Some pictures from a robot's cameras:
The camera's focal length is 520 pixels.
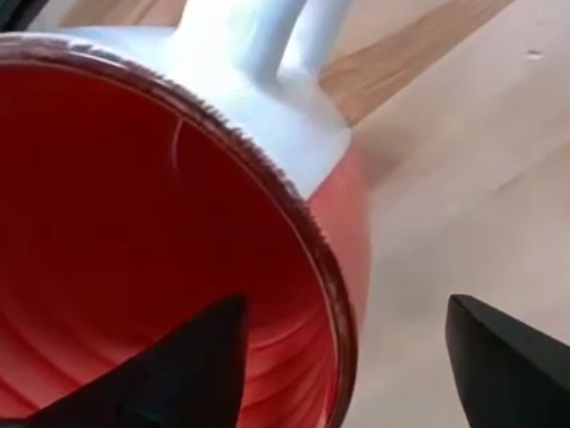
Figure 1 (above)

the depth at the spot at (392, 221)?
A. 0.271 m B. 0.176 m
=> B
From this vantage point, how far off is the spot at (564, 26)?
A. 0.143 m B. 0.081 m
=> A
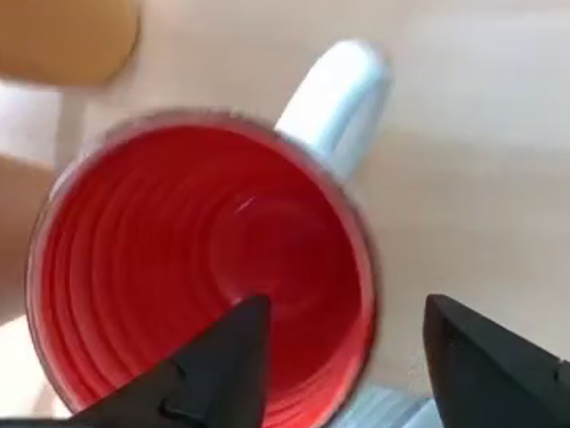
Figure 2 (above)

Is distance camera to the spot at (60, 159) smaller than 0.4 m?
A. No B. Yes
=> B
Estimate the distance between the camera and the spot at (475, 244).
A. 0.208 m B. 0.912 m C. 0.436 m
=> A
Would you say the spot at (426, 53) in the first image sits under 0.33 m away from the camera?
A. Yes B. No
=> A
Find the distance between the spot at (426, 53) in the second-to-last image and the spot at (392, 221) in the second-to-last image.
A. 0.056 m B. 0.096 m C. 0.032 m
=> A
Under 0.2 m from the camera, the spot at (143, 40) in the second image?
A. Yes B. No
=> B
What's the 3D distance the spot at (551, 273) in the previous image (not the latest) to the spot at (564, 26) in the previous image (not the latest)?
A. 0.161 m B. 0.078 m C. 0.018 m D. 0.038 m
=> B
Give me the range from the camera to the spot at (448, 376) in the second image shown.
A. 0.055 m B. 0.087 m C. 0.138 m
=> B
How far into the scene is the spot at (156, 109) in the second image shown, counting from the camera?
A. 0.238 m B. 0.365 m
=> A
